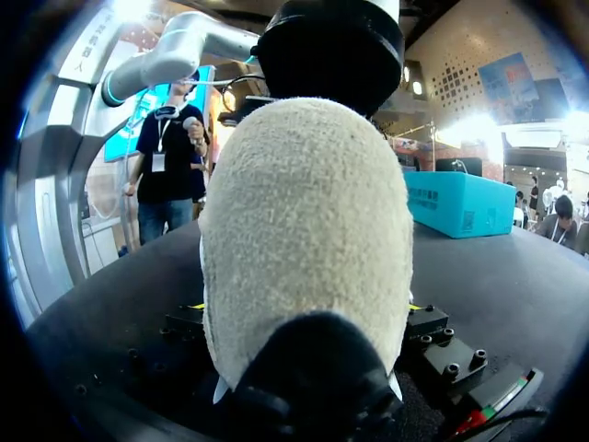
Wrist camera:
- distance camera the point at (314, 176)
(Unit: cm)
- 4.5cm
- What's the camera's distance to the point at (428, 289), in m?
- 0.172m
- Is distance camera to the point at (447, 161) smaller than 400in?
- Yes
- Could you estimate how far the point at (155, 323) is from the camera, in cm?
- 11.0cm
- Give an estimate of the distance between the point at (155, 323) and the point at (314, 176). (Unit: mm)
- 174mm
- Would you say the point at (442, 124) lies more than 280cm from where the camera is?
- Yes
